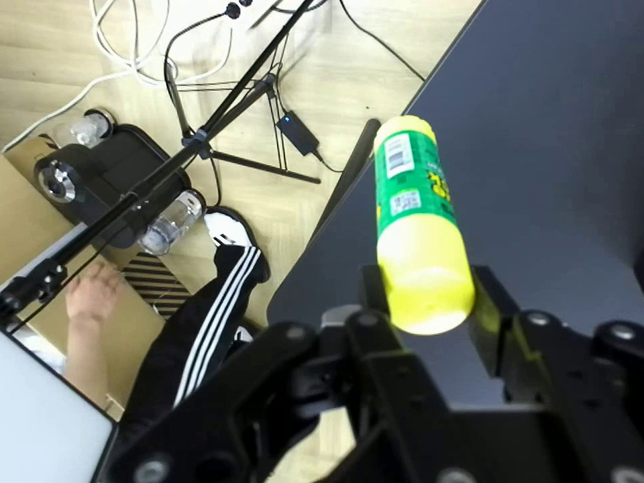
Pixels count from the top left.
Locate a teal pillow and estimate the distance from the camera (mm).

no teal pillow in view

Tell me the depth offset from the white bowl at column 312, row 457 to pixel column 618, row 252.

can't see any white bowl

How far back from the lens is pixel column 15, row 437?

479 mm

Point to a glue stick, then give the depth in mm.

column 420, row 221, 165 mm

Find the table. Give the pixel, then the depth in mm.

column 551, row 167, 458 mm

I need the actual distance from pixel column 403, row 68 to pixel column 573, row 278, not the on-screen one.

836 mm

